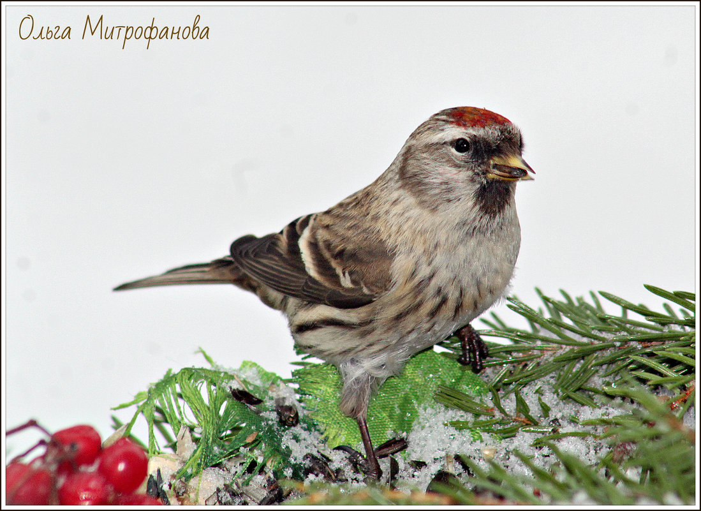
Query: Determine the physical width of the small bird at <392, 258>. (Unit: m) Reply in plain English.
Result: The real-world width of the small bird at <392, 258> is close to 0.063 m.
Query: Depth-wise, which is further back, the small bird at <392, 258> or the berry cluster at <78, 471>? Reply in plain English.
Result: Of the small bird at <392, 258> and the berry cluster at <78, 471>, the one farther from the camera is the small bird.
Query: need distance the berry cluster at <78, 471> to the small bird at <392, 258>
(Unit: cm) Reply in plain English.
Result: A string stretched from the berry cluster at <78, 471> to the small bird at <392, 258> would measure 11.2 cm.
